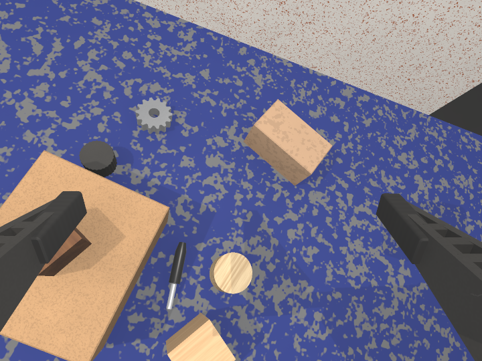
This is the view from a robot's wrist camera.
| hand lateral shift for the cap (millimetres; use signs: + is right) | -100 |
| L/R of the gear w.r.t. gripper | left |
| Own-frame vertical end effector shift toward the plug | down |
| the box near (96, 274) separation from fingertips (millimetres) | 108 |
